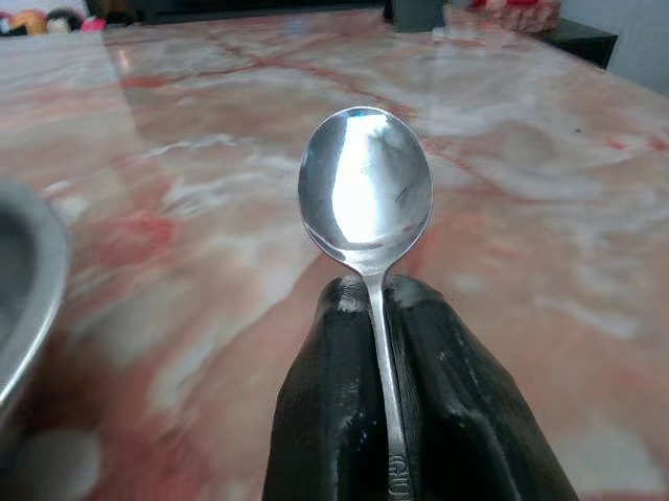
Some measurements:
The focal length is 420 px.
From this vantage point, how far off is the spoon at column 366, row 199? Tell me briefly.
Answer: About 4.8 in.
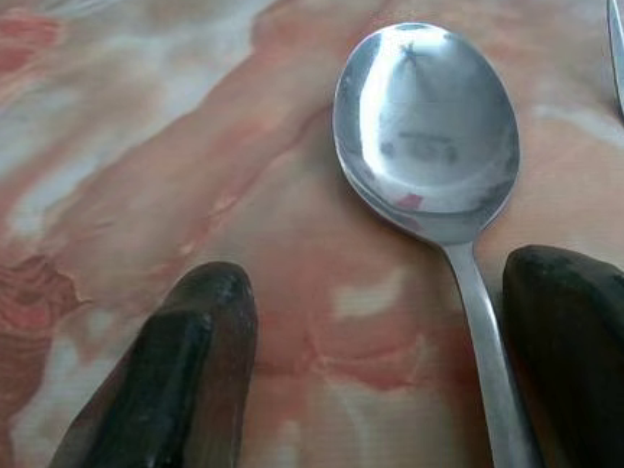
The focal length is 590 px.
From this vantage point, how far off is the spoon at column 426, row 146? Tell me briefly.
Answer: About 5.0 in.
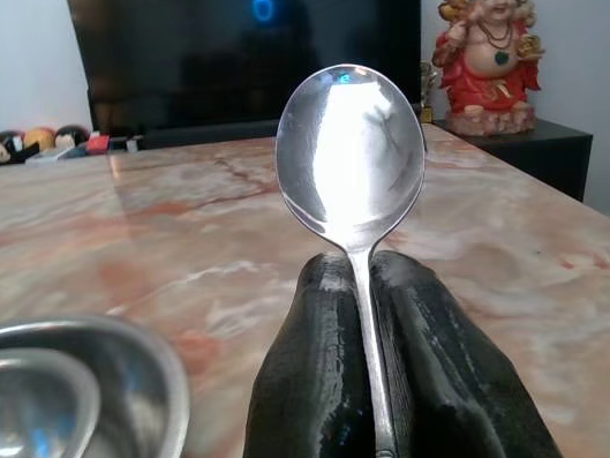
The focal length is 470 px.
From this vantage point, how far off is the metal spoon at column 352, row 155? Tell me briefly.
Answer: About 4.9 in.
